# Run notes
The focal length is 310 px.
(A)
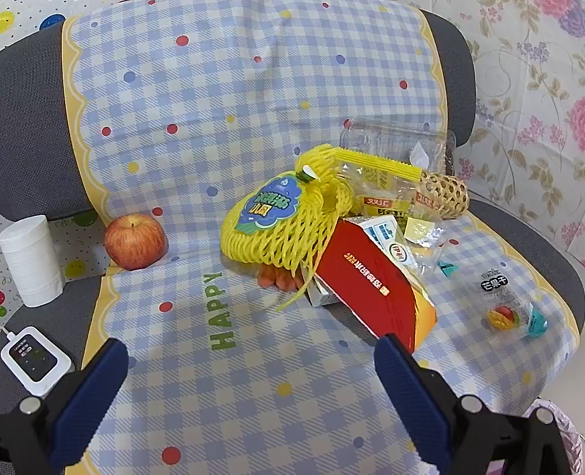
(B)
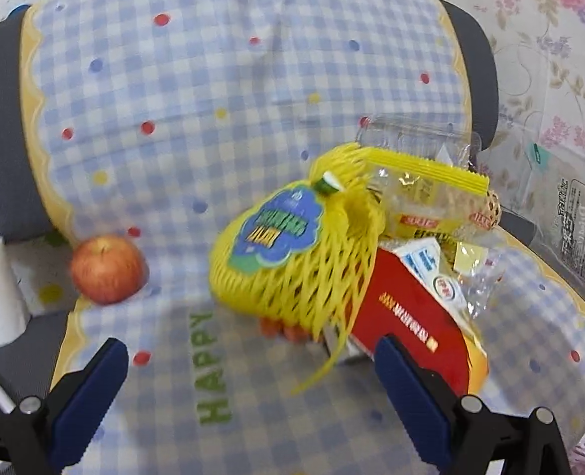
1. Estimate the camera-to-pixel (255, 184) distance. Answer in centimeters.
33 centimetres
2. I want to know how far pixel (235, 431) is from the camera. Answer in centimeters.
17 centimetres
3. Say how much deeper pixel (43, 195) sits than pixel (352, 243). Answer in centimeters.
6 centimetres
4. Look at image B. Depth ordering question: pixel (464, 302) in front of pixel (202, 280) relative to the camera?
yes
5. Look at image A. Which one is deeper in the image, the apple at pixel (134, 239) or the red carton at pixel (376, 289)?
the apple
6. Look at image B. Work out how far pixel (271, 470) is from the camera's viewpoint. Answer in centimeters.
14 centimetres
